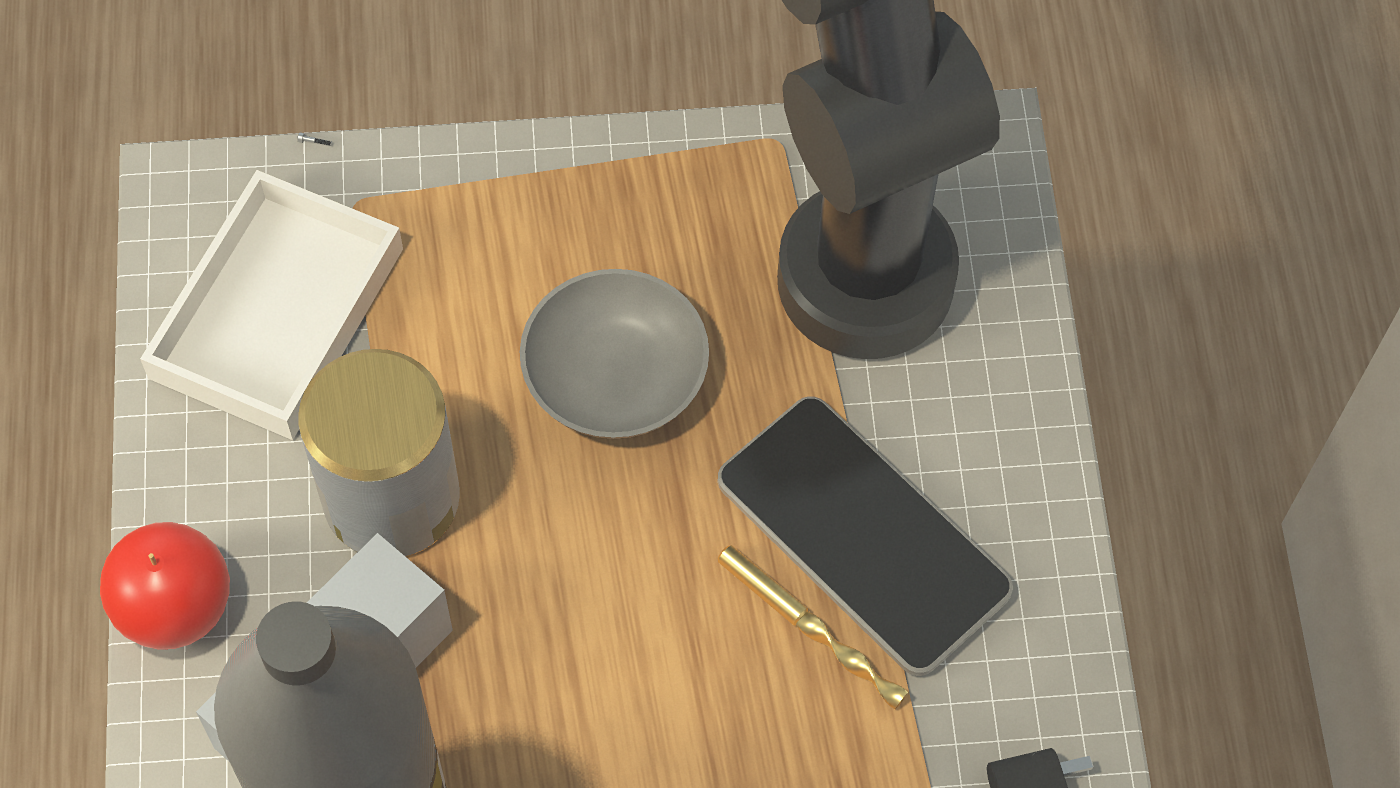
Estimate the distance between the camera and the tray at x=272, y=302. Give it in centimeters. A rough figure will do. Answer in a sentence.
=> The tray at x=272, y=302 is at a depth of 143 cm.
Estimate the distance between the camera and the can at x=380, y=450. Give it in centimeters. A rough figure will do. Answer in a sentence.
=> The can at x=380, y=450 is at a depth of 128 cm.
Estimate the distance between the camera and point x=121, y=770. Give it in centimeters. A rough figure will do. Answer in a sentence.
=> Point x=121, y=770 is at a depth of 132 cm.
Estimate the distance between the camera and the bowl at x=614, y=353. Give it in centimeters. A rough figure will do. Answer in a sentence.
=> The bowl at x=614, y=353 is at a depth of 142 cm.
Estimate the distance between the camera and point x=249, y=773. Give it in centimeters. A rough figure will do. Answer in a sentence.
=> Point x=249, y=773 is at a depth of 107 cm.
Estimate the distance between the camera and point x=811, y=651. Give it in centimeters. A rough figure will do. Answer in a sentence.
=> Point x=811, y=651 is at a depth of 135 cm.
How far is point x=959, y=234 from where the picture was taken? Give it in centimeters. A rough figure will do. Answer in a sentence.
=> The distance between the lens and point x=959, y=234 is 147 cm.
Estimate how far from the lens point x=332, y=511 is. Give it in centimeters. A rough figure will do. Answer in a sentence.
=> The depth of point x=332, y=511 is 133 cm.
